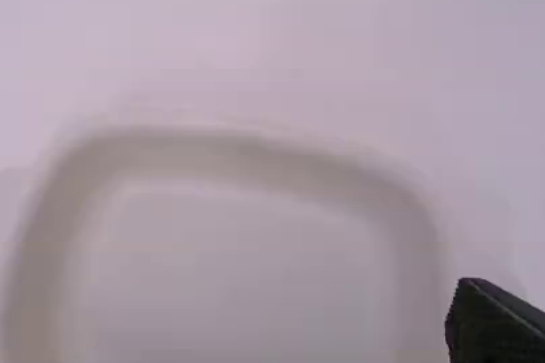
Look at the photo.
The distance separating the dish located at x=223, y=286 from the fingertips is 0.165 m.
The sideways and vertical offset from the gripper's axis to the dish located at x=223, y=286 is 0.012 m right and 0.110 m down.
